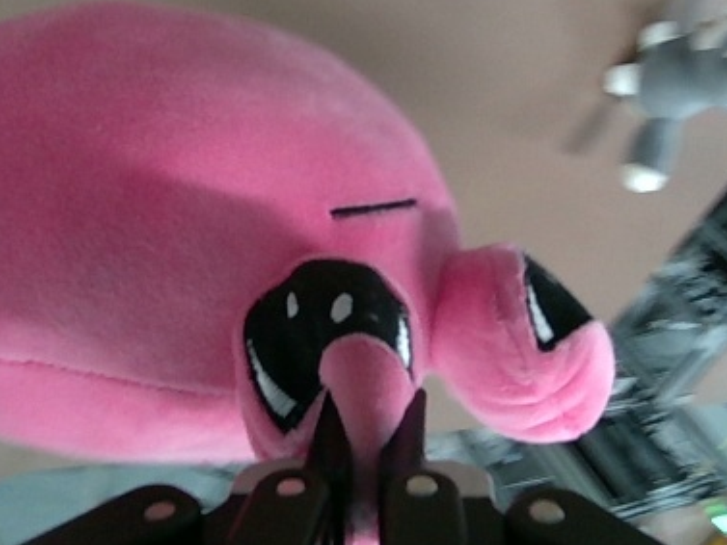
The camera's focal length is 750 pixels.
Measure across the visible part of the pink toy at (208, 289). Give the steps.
Physical span ≈ 11.9 cm
Edges: (197, 461), (228, 17)
Span in pixels = sqrt((228 - 197)^2 + (461 - 17)^2) = 445 px
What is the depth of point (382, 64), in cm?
76.1
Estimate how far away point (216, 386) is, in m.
0.18
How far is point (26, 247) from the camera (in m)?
0.17
